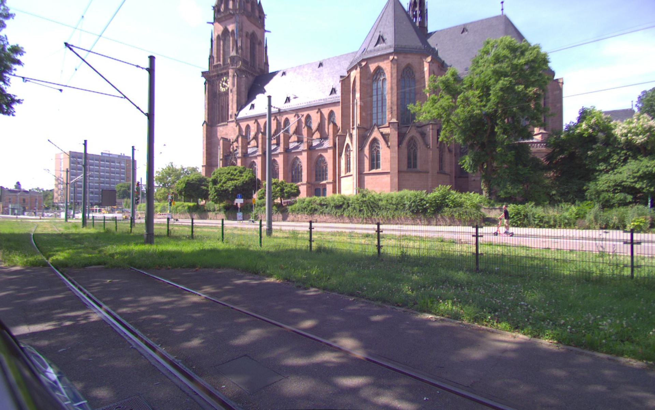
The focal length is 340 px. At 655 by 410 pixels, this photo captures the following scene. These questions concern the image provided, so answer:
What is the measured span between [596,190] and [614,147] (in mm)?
3811

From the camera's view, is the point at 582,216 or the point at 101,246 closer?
the point at 101,246

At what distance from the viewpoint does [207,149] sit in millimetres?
78211

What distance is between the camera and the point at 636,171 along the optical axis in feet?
80.3

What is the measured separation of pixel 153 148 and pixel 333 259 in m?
9.23

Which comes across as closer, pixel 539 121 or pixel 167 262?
pixel 167 262

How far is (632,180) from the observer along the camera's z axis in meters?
24.8

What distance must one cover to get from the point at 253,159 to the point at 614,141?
53.0m

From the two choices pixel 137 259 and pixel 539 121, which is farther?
pixel 539 121

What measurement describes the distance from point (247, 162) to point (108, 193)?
2713cm

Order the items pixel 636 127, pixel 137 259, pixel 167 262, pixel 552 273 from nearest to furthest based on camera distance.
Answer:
pixel 552 273 → pixel 167 262 → pixel 137 259 → pixel 636 127

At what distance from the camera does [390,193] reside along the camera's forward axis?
133 feet

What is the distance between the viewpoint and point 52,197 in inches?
2635

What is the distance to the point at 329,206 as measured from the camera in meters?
38.8

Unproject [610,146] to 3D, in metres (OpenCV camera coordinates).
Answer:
(23.07, -4.46, 27.21)

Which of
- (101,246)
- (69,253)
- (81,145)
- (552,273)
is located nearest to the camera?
(552,273)

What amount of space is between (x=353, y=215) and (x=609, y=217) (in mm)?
21061

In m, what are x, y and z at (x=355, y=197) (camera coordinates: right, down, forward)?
(3.58, -0.68, 36.38)

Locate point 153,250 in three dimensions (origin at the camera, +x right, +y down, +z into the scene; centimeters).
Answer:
(-570, 153, 1148)

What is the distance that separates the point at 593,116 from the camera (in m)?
27.3

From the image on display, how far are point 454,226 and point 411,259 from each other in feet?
71.8

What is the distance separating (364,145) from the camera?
42.5 metres

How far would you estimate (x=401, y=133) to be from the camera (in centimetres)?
4164
